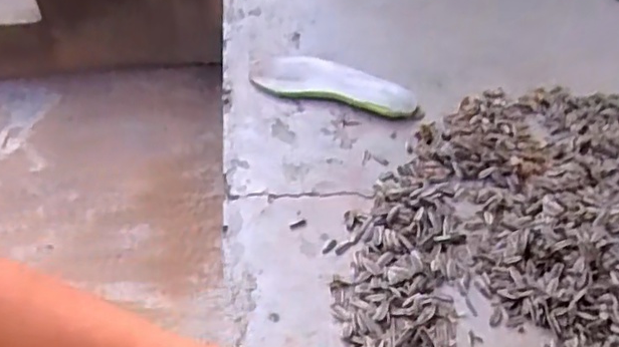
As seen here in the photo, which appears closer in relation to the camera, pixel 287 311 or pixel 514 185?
pixel 287 311

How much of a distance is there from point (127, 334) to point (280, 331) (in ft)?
0.870

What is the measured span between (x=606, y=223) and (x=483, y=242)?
124mm

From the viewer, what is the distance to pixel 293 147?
0.740 metres

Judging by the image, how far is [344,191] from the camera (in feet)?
2.272

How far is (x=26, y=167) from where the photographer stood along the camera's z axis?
5.504 feet

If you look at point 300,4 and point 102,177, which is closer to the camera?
point 300,4

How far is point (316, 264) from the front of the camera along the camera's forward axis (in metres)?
0.626

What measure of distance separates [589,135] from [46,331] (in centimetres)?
62.4

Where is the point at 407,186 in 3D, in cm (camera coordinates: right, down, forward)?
(10.6, 1.4, 68.3)

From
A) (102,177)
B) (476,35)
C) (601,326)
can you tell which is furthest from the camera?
(102,177)

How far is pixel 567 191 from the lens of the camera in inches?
26.25

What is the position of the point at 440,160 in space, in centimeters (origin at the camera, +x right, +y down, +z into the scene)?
(14.5, -1.4, 70.0)

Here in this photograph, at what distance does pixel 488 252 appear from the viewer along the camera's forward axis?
62.3cm

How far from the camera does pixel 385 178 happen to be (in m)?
0.697

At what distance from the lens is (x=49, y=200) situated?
1.548m

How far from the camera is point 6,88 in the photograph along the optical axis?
5.950 feet

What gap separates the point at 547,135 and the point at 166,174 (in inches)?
46.23

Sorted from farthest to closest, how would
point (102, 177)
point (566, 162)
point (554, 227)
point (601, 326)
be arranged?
1. point (102, 177)
2. point (566, 162)
3. point (554, 227)
4. point (601, 326)

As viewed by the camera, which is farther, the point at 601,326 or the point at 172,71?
the point at 172,71

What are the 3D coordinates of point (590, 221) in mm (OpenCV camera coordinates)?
(281, 48, 634)

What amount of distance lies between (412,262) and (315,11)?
0.474 meters

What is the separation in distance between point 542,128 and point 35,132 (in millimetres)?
1471
